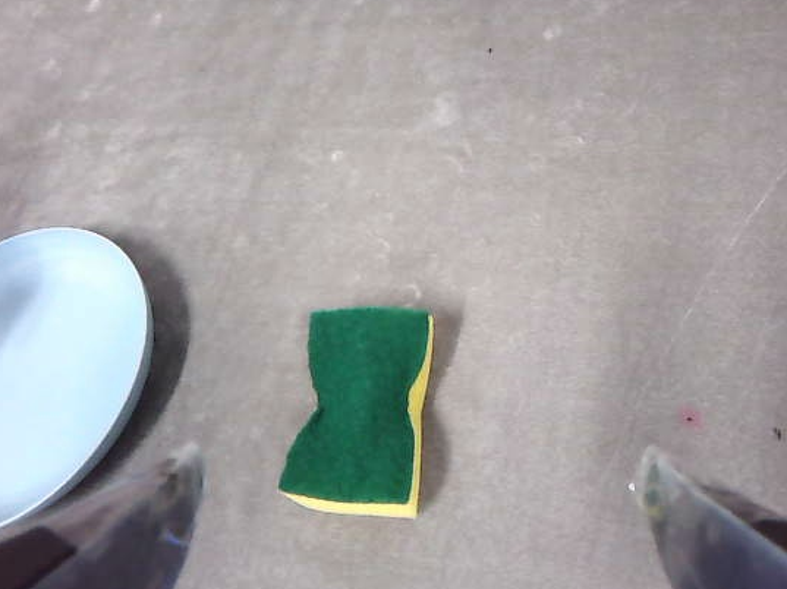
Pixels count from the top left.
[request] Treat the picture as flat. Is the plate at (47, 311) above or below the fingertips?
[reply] Above
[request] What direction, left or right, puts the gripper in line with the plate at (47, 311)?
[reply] Left
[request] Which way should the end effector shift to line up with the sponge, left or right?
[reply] Left
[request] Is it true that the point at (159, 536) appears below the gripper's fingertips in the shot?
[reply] Yes
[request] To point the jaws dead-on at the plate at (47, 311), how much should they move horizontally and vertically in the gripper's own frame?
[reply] Left 24.5 centimetres, down 6.7 centimetres
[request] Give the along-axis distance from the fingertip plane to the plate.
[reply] About 29.6 centimetres
